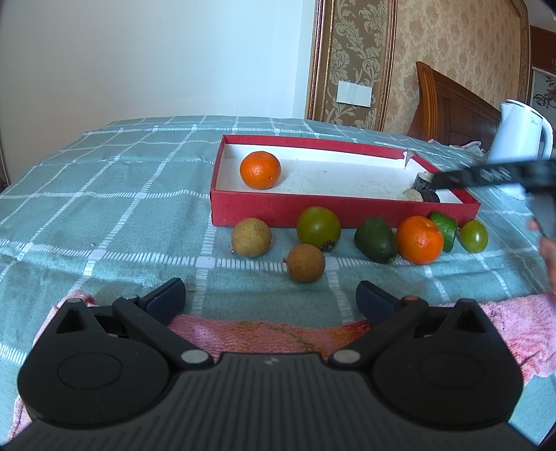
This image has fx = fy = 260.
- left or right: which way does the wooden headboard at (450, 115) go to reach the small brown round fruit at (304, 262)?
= left
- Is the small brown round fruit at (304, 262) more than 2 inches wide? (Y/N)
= N
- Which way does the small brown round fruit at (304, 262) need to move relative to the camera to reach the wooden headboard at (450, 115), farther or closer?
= farther
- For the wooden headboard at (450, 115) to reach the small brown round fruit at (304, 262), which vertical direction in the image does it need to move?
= down
